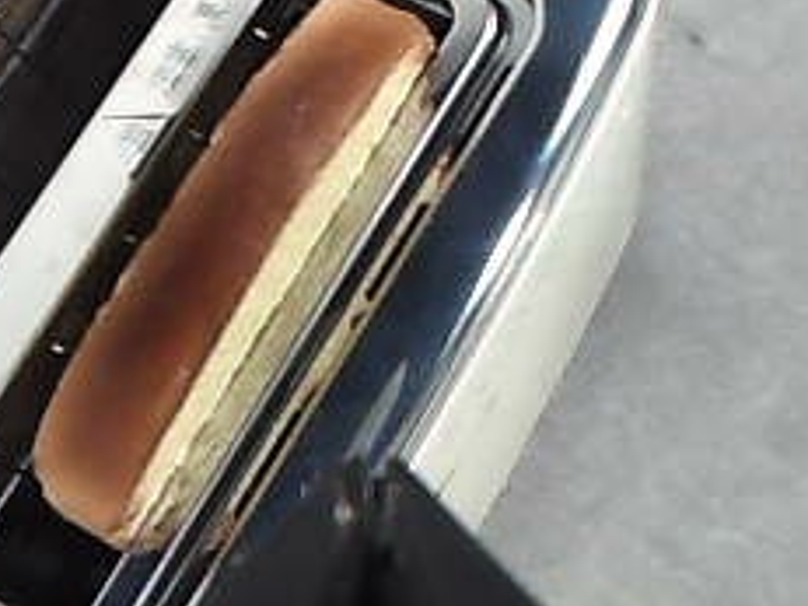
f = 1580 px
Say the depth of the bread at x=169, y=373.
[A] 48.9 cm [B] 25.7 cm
[B] 25.7 cm

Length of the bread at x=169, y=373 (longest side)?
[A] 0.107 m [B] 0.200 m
[A] 0.107 m

